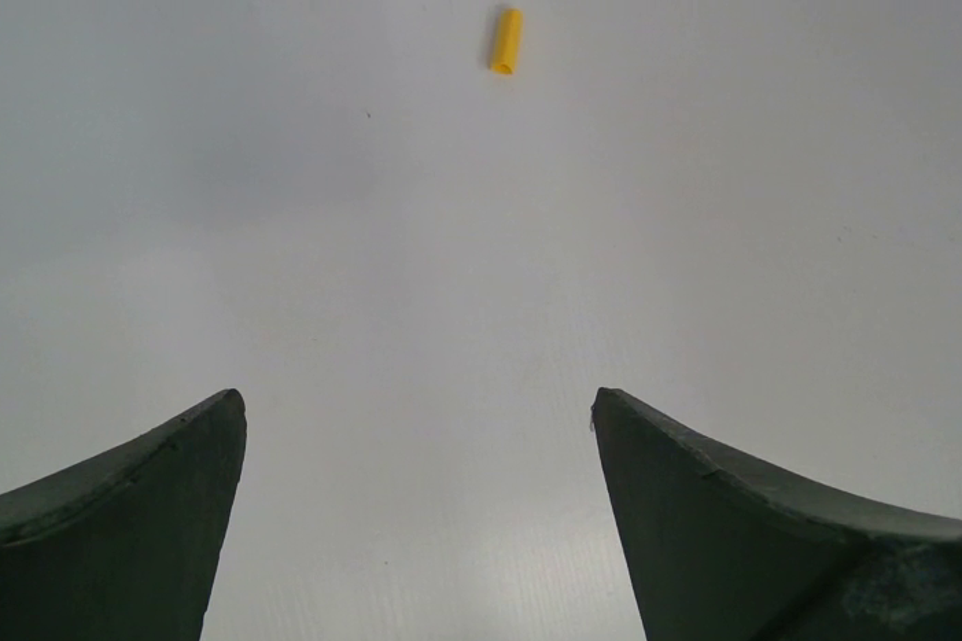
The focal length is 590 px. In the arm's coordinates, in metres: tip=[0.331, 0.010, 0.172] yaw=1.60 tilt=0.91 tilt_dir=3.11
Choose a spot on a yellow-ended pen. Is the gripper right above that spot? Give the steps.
Yellow-ended pen: pixel (507, 44)
Spot straight below the gripper: (400, 373)
Gap right in the picture ≈ 0.056 m
Gap up in the picture ≈ 0.171 m
Picture right, in the arm's axes = (cos(yaw), sin(yaw)) = (cos(1.60), sin(1.60)) = (-0.029, 1.000)
Picture up, in the arm's axes = (-sin(yaw), cos(yaw)) = (-1.000, -0.029)
Move = gap right · picture right + gap up · picture up = 0.056 · (-0.029, 1.000) + 0.171 · (-1.000, -0.029) = (-0.173, 0.051) m
Goal = tip + move = (0.331, 0.010) + (-0.173, 0.051) = (0.158, 0.061) m
Distance to move = √((-0.173)² + 0.051²) = 0.180 m
Lined up (within 0.02 m)? 0.180 ≥ 0.02, so no
